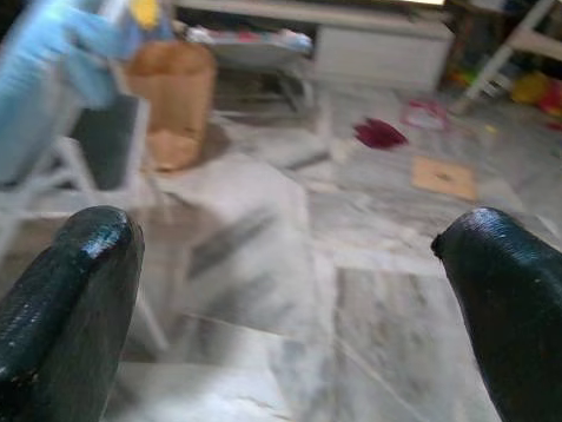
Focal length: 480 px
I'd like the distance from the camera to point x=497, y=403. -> 0.086 m
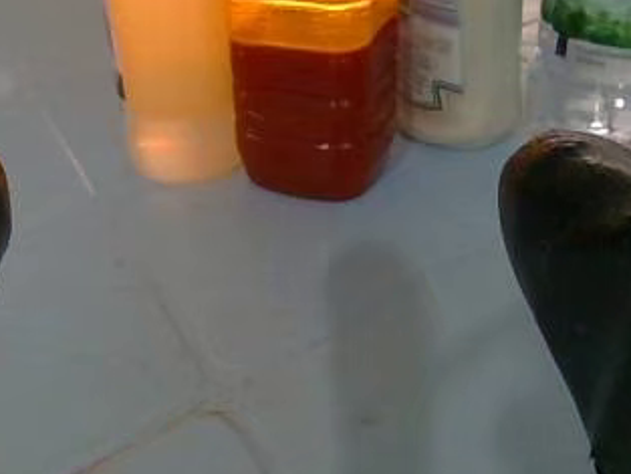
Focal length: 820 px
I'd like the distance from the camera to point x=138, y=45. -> 0.298 m
